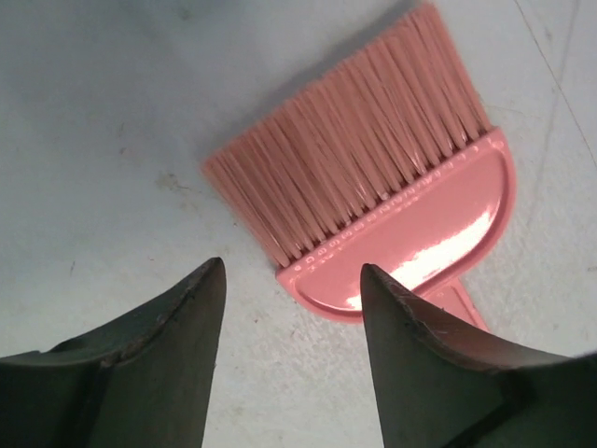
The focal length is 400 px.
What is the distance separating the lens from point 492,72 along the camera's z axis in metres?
0.179

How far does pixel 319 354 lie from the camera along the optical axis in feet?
0.683

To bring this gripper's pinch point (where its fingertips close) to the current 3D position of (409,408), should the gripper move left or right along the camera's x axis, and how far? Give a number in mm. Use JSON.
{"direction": "right", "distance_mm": 29}

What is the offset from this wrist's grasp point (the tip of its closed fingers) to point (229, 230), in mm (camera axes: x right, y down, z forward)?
(-29, -16, 39)

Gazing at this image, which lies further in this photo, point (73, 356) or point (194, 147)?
point (194, 147)

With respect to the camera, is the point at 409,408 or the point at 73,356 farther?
the point at 409,408

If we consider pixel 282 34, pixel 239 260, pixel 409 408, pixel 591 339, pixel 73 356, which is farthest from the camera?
pixel 591 339

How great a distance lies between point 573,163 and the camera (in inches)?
7.56

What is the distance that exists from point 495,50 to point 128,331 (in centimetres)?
18.3

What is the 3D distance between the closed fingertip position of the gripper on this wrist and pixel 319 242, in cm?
4.4

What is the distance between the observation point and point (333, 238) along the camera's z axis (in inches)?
7.42

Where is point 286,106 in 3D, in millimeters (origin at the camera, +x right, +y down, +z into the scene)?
(-5, -50, 172)

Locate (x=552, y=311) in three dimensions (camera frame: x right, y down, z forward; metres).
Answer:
(0.134, 0.046, 0.211)

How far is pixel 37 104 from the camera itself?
0.169m

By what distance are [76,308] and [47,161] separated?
2.80 inches

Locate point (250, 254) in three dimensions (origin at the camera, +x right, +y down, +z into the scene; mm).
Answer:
(-23, 15, 192)

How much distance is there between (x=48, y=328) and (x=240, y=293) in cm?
9.6

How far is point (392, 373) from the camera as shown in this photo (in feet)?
0.346

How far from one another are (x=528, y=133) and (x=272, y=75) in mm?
121

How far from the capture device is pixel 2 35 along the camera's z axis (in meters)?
0.162

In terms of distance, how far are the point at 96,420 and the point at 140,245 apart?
13.6 centimetres

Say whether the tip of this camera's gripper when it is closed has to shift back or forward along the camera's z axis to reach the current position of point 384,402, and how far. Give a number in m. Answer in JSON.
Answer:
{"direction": "back", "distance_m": 0.035}

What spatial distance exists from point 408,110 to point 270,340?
129 millimetres

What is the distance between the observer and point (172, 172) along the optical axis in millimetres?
180

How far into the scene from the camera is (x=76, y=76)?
16.8 cm

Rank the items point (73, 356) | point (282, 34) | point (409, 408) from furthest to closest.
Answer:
1. point (282, 34)
2. point (409, 408)
3. point (73, 356)

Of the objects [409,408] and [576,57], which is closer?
[409,408]
